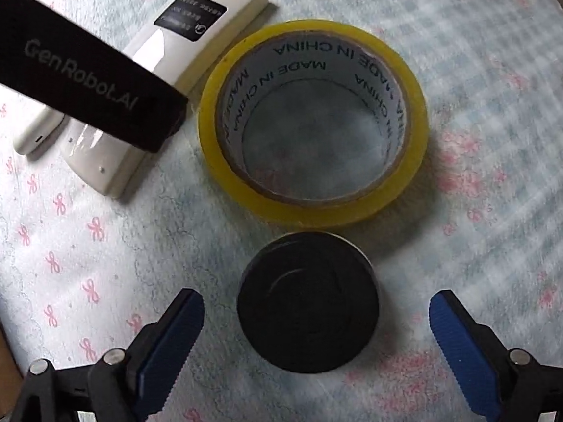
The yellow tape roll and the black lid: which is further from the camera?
The yellow tape roll, it's more distant.

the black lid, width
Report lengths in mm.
Somewhere near 49 mm.

